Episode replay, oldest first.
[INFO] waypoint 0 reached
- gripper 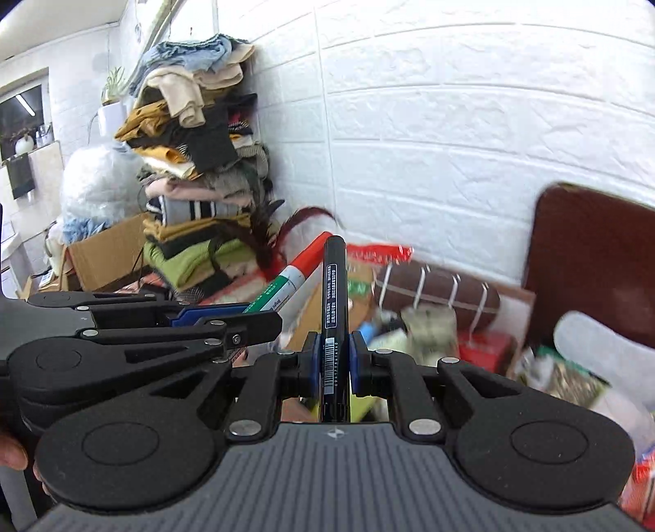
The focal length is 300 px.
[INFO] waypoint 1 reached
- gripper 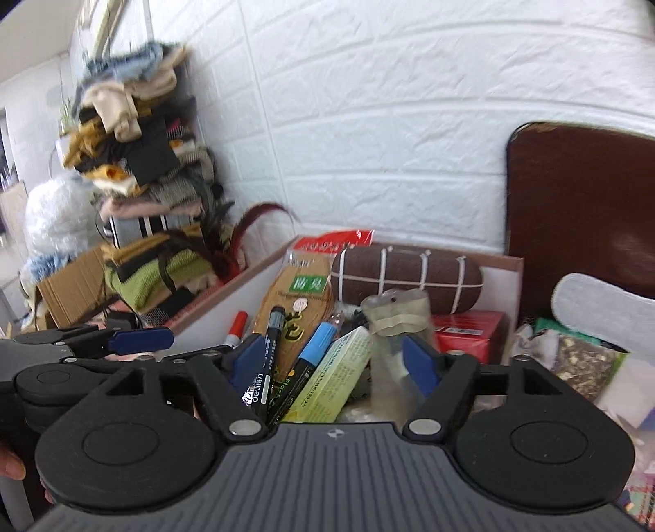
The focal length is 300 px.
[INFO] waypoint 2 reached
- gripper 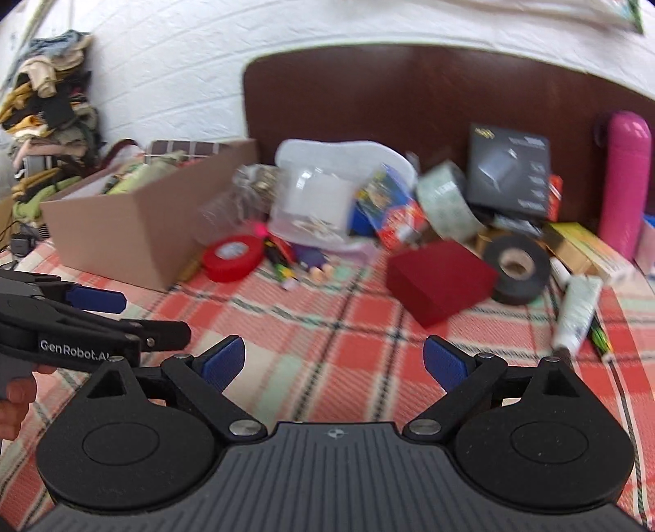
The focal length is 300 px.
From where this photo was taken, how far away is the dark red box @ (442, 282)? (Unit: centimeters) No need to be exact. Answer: 24 centimeters.
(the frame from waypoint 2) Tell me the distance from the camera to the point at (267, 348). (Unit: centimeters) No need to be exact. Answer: 23 centimeters.
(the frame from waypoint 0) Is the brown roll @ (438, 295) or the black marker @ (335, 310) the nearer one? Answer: The black marker.
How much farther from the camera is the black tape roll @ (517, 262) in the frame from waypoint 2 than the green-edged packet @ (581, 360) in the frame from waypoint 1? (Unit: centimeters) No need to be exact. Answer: 8 centimeters.
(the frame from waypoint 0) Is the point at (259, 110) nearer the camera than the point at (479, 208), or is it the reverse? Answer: The point at (479, 208).
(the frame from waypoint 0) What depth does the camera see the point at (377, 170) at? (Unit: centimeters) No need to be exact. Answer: 43 centimeters.
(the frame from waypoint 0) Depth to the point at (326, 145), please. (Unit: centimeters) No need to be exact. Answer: 47 centimeters.
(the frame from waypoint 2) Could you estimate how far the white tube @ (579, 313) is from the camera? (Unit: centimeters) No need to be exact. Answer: 20 centimeters.
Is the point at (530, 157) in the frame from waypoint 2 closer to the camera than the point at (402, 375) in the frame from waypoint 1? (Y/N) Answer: N.
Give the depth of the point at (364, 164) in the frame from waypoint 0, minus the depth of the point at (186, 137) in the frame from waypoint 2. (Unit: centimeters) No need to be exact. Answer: -7 centimeters.
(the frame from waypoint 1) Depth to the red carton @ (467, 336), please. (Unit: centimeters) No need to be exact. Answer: 21 centimeters.
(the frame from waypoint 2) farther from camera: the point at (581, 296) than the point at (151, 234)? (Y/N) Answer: N.
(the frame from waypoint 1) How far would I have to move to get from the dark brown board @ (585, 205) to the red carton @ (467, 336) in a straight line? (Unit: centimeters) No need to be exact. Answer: 16 centimeters.
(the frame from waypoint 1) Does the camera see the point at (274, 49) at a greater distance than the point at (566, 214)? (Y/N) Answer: Y.
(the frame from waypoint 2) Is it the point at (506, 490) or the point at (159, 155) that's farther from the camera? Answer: The point at (159, 155).
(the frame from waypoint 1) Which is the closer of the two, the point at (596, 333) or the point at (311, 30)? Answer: The point at (596, 333).
